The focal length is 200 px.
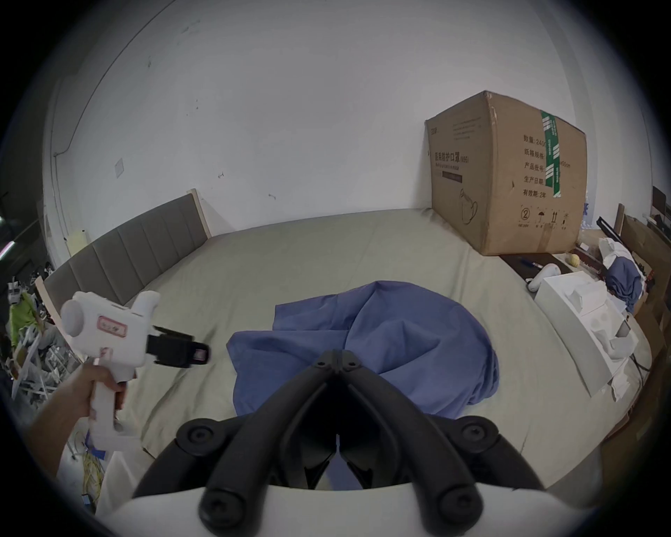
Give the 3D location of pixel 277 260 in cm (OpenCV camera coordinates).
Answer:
(-20.4, -2.7, 68.1)

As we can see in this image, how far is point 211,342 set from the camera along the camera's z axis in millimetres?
368

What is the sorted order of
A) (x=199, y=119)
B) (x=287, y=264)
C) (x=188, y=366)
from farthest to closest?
(x=199, y=119)
(x=287, y=264)
(x=188, y=366)

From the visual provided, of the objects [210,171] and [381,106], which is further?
[210,171]

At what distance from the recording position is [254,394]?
254mm

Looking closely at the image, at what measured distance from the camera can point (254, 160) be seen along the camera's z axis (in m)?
1.020

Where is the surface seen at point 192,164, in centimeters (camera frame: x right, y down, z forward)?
(-101.0, -73.6, 104.0)

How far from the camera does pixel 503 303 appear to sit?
1.076 ft

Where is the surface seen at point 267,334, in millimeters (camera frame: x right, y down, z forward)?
(-126, 122, 346)

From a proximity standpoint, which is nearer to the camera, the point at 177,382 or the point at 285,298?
the point at 177,382

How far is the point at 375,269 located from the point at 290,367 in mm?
338

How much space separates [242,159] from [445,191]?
115.1 cm

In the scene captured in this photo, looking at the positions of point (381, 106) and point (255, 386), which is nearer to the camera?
point (255, 386)

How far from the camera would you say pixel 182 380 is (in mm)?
275

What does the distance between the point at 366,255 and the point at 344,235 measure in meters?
0.211

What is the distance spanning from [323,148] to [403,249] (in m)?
0.739

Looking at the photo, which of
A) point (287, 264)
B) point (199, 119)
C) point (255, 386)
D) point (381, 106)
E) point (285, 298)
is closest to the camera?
point (255, 386)

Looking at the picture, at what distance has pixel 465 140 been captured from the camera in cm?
48.2

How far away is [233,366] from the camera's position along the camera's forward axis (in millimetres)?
305

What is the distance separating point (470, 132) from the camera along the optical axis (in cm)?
43.7

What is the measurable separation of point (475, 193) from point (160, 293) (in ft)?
4.101

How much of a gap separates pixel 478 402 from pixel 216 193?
1.557m

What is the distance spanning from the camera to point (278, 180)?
3.522 ft
